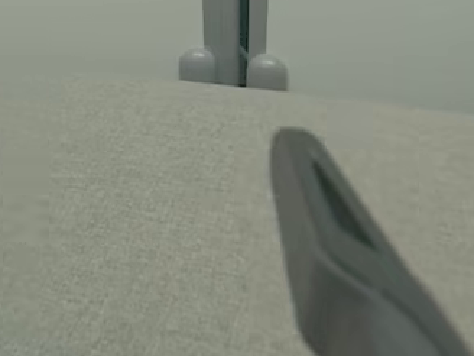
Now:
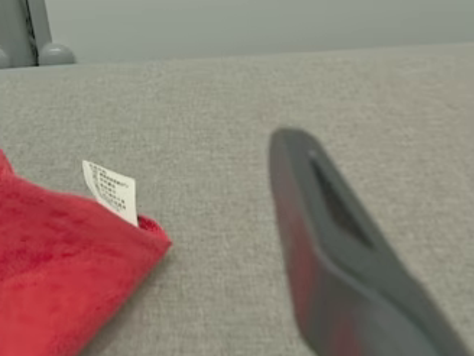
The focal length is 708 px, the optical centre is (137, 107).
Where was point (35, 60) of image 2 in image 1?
[241, 70]
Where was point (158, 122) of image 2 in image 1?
[457, 201]
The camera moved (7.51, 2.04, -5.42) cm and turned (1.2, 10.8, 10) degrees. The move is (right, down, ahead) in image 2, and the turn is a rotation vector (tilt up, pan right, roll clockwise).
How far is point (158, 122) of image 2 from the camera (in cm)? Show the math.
Same point in image 1: (457, 201)
Lens distortion: small
Corrected for the turn = (457, 201) rotated by (-1.2, -10.8, -10) degrees = (320, 167)
Disparity in x = 320 - 158 = 162 px
Pixels from centre = 320 - 137 = 183 px
Depth = (focal length × move right - pixels from centre × move ahead) / disparity = (708 × 7.51 - 183 × (-5.42)) / 162 = (5317.08 - (-991.86)) / 162 = 6308.94 / 162 = 38.9 cm
